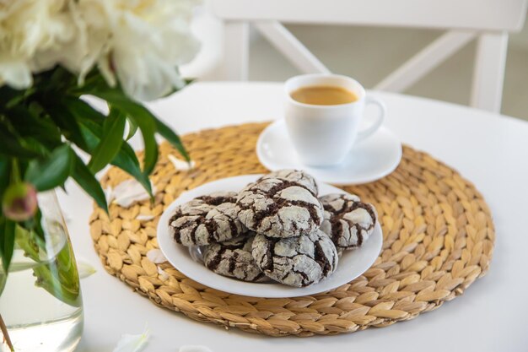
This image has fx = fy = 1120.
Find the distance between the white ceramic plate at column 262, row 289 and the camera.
Approx. 92.2 cm

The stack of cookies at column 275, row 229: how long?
Approx. 17.0 cm

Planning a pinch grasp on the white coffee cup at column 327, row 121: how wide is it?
Approx. 9.5 cm

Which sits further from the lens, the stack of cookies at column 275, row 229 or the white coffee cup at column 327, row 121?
The white coffee cup

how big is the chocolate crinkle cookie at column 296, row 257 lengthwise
Approx. 6.9 cm

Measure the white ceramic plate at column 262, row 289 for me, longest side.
Approx. 18.1 cm

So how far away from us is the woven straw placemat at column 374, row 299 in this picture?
Approx. 94.2 cm

